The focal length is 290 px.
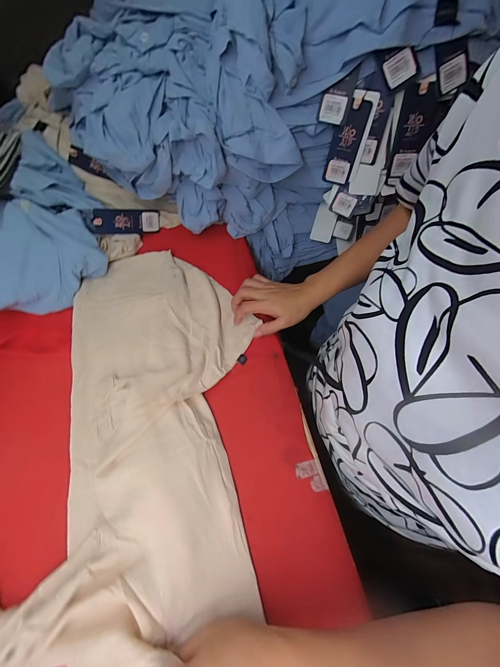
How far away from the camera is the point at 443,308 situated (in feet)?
0.675

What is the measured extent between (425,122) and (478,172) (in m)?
0.324

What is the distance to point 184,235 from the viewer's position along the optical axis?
57.7 cm

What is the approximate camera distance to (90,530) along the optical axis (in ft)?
1.115

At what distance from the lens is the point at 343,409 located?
11.97 inches

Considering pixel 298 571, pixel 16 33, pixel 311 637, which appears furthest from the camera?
pixel 16 33

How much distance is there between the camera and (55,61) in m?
0.441

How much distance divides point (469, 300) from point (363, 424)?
0.464ft

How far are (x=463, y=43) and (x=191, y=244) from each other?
47.4cm

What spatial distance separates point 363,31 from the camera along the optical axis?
35.2cm

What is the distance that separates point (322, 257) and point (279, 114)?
1.050 feet

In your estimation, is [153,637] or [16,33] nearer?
[153,637]

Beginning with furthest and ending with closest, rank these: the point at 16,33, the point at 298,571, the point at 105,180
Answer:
the point at 16,33
the point at 105,180
the point at 298,571

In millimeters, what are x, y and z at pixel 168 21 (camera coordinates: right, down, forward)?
(-112, -426, 393)

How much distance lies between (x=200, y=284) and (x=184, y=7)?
37.2cm

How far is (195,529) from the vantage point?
1.129ft

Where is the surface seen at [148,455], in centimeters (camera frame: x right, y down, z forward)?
(-12.8, 15.4, 36.6)

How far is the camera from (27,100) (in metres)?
0.595

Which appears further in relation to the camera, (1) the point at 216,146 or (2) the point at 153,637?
(1) the point at 216,146

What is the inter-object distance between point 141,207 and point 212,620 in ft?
2.143

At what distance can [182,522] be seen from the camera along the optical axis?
34.4 centimetres

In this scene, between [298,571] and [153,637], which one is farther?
[298,571]

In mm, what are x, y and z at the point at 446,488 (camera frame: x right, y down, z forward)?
(132, 104, 194)
